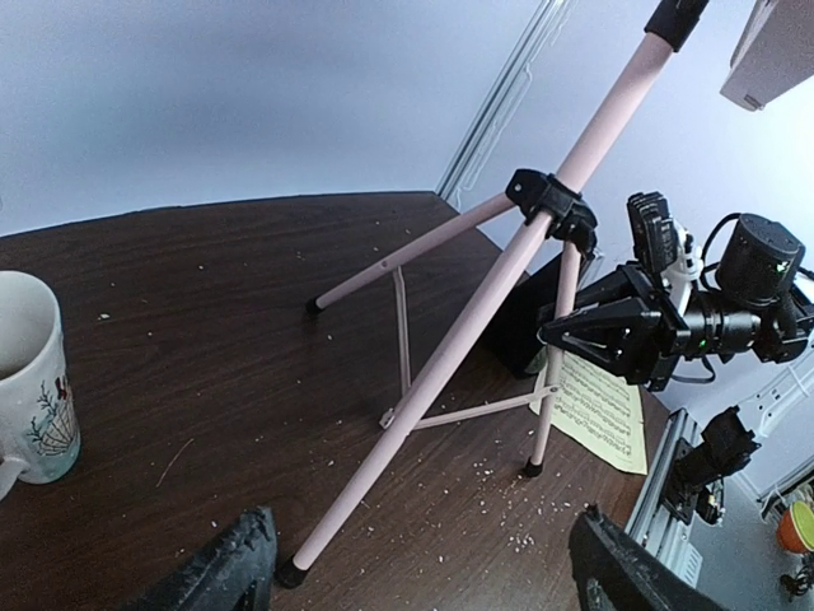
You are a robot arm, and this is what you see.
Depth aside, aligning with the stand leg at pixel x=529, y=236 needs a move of 6 cm to the right and 3 cm up.
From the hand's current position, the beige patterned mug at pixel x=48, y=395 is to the left.
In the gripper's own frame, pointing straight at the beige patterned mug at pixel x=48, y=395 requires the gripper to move down.
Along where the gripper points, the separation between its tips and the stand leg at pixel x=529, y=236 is 17 cm.
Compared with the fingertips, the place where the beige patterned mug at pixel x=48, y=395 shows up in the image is higher.
